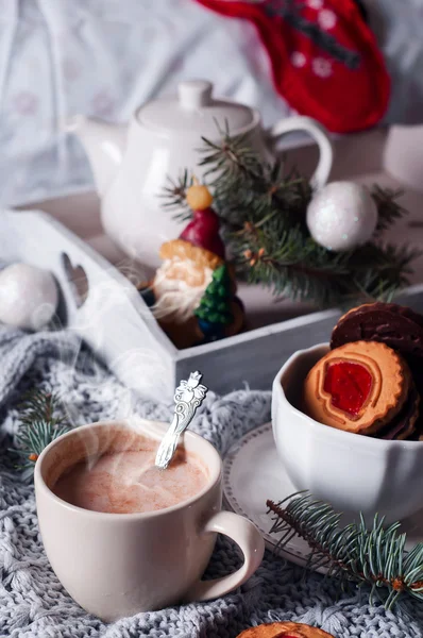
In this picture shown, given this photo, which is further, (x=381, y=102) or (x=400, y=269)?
(x=381, y=102)

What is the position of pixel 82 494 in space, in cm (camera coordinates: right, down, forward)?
(-9, 12, 54)

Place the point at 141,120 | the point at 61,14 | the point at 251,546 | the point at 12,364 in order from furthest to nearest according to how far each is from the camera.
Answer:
the point at 61,14, the point at 141,120, the point at 12,364, the point at 251,546

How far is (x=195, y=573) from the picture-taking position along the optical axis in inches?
21.4

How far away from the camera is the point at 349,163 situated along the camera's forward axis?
133cm

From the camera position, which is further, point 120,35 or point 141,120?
point 120,35

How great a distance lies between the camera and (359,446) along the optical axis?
0.56 m

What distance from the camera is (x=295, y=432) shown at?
0.59 metres

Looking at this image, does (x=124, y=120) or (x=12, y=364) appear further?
(x=124, y=120)

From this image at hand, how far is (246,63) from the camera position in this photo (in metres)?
1.51

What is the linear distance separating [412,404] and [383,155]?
858 millimetres

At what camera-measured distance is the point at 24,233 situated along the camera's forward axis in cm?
101

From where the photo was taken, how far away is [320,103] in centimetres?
150

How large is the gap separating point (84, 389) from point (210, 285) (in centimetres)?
16

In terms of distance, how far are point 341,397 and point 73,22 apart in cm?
112

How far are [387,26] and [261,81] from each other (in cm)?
32

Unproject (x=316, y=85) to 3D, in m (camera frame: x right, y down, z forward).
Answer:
(0.20, -0.45, 1.51)

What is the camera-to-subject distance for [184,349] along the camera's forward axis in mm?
789

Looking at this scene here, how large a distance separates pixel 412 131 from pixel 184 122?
542 millimetres

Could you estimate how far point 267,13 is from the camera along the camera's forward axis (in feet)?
4.99

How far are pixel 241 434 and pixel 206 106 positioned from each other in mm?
427

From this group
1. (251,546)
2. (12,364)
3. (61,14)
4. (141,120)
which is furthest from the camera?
(61,14)

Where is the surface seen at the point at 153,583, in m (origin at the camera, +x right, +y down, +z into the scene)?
(-0.04, 0.17, 0.52)
